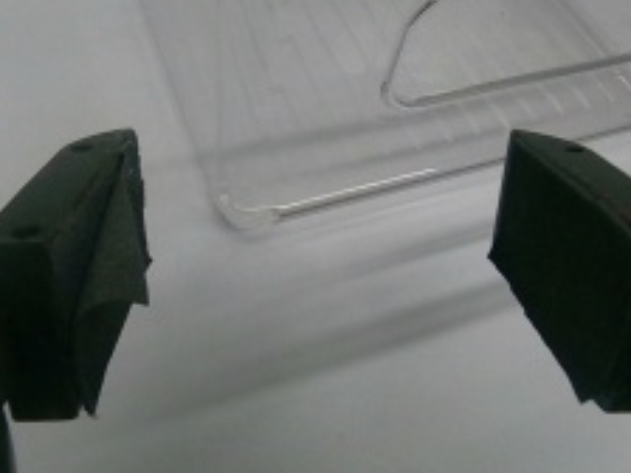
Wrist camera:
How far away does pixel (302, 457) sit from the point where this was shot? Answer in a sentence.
Along the camera's viewing axis, pixel (302, 457) is 13.4 centimeters out.
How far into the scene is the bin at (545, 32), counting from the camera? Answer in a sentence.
From the look of it, the bin at (545, 32) is 16.3 centimeters from the camera.
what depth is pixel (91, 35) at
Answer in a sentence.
The estimated depth of pixel (91, 35) from the camera is 18.7 centimeters.
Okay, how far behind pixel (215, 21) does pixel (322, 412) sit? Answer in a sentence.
The difference in camera distance, pixel (322, 412) minus pixel (215, 21), is 3.9 centimeters.
